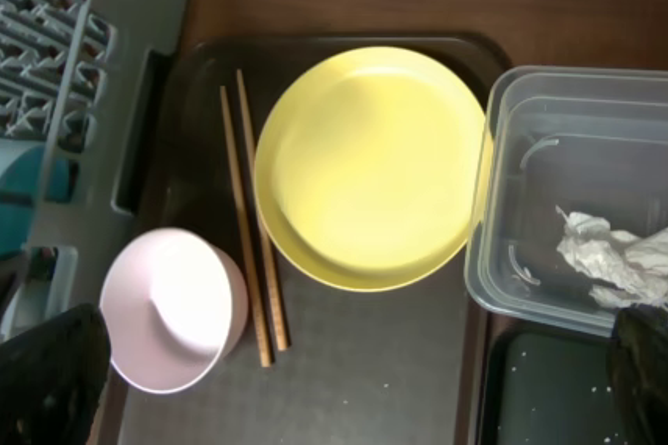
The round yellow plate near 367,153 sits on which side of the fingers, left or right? right
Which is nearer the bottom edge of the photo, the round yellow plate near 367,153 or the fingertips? the fingertips
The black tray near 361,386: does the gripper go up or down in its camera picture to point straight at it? down
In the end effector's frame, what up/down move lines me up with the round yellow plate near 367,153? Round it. down by 3 in
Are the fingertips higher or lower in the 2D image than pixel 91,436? higher
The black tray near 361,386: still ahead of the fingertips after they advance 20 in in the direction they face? no
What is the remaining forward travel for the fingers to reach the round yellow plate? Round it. 12 in
